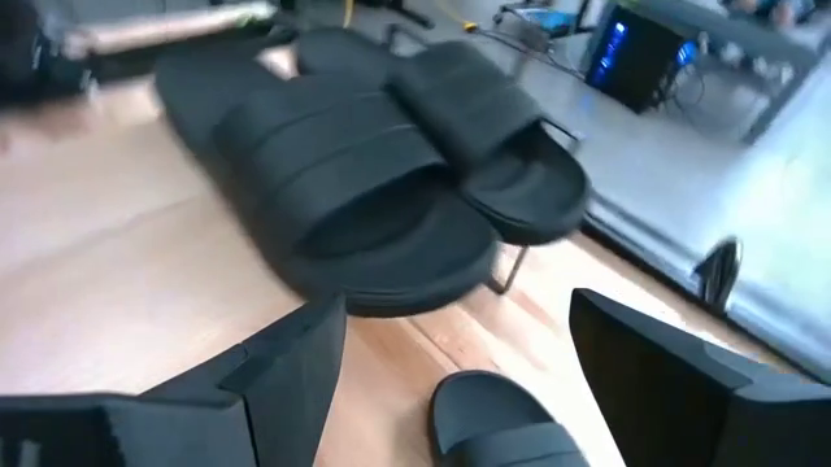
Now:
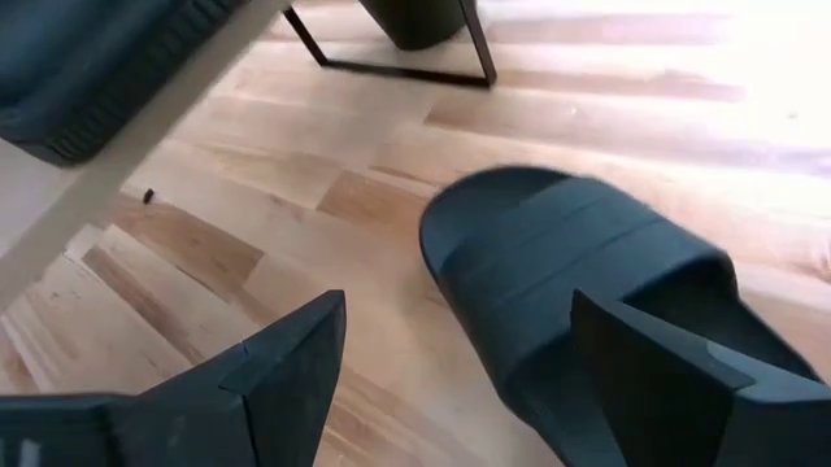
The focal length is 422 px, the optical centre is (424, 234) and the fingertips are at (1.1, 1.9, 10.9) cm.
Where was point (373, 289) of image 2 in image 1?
[364, 412]
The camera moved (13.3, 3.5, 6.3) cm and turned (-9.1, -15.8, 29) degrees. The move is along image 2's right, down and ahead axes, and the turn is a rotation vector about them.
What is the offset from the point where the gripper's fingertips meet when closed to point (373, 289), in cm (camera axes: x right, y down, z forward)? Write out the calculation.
Match in image 1: (364, 412)
Lens distortion: small
With the camera's turn undone = (364, 412) rotated by (9.1, 15.8, -29) degrees = (552, 321)
Shift in x = 552 - 373 = 179 px
Pixels from centre = 552 - 424 = 128 px
Depth = (focal length × move right - pixels from centre × move ahead) / shift = (422 × 13.3 - 128 × 6.3) / 179 = (5612.6 - 806.4) / 179 = 4806.2 / 179 = 26.9 cm
Right of the camera = (x - centre x) × depth / focal length = (373 - 424) × 26.9 / 422 = -3.3 cm
Down from the camera = (y - centre y) × depth / focal length = (289 - 234) × 26.9 / 422 = 3.5 cm
From the fingertips = (right, down, depth) - fingertips = (-3.3, 3.5, 26.9) - (1.1, 1.9, 10.9) = (-4.4, 1.6, 16.0) cm
Is that point where the fingertips would close? no
